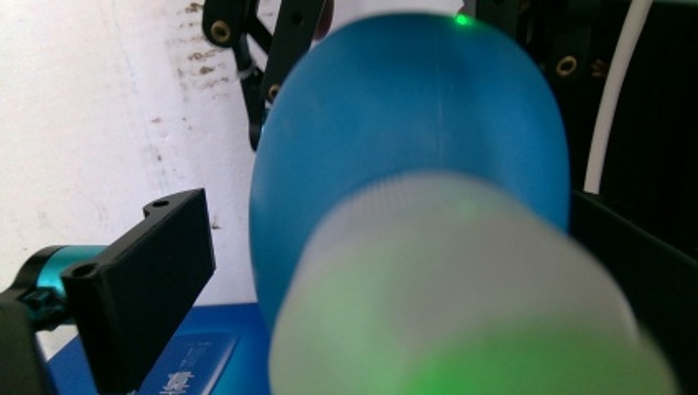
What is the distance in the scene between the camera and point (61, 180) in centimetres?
30.5

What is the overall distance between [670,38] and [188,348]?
0.470 metres

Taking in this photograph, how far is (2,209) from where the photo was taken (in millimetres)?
312

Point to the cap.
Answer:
(469, 303)

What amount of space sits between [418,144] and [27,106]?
35.6cm

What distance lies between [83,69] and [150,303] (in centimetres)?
29.7

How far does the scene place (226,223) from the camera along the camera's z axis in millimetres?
320

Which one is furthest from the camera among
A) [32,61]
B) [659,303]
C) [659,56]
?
[659,56]

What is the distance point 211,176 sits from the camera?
307mm

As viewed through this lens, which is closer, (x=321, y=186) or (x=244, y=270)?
(x=321, y=186)

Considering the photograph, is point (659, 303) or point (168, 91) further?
point (168, 91)

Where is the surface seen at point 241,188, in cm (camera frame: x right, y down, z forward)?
(-9.4, -0.8, 31.1)

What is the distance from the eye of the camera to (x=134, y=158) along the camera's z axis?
301mm

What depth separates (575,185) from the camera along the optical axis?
370mm

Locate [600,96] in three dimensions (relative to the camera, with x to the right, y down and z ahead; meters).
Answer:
(0.240, -0.097, 0.339)

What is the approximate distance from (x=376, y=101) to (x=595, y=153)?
369 millimetres

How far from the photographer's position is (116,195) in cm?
31.0

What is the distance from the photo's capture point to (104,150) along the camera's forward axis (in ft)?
0.980
